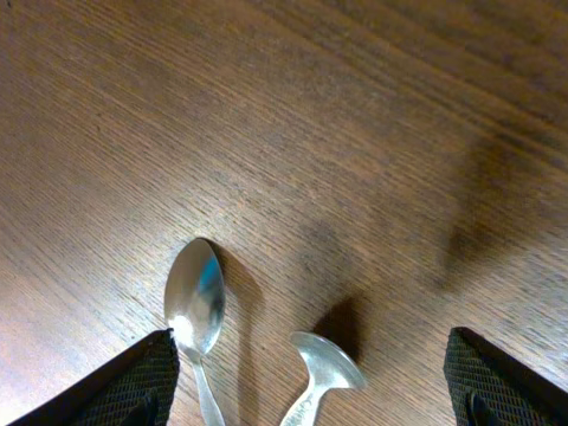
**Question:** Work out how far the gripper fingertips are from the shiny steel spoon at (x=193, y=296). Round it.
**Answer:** 2 inches

